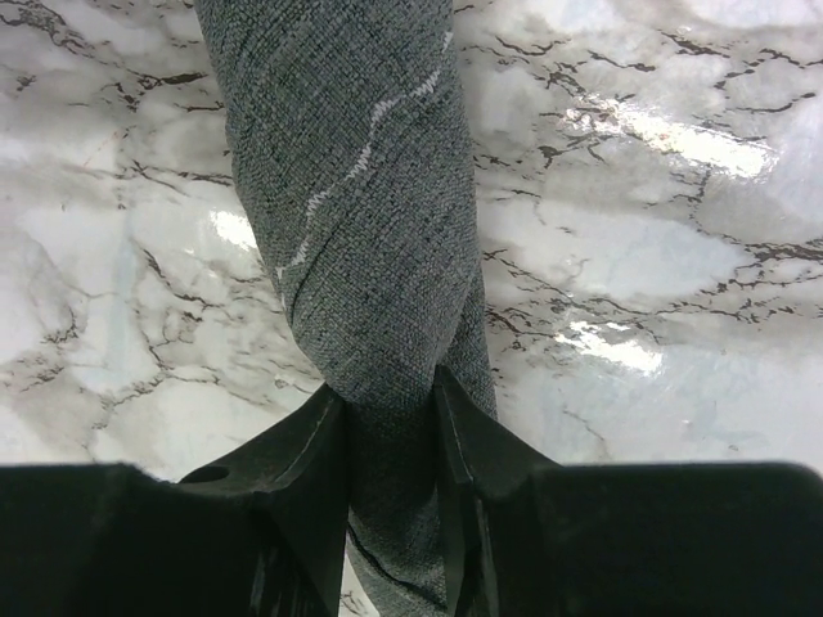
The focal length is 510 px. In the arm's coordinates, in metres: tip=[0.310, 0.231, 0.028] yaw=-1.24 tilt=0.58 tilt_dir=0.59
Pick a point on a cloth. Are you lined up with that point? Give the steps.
Cloth: pixel (350, 142)
Spot straight below the gripper: (394, 377)
Gap right in the image ≈ -0.001 m
Gap up in the image ≈ 0.066 m
Image right, in the arm's axes = (cos(yaw), sin(yaw)) = (cos(-1.24), sin(-1.24)) = (0.325, -0.946)
Image up, in the arm's axes = (-sin(yaw), cos(yaw)) = (0.946, 0.325)
Move = gap right · image right + gap up · image up = -0.001 · (0.325, -0.946) + 0.066 · (0.946, 0.325) = (0.062, 0.022) m
Target = tip + move = (0.310, 0.231) + (0.062, 0.022) = (0.372, 0.253) m
Length of the move = √(0.062² + 0.022²) = 0.066 m
Lined up (within 0.02 m)? 0.066 ≥ 0.02, so no
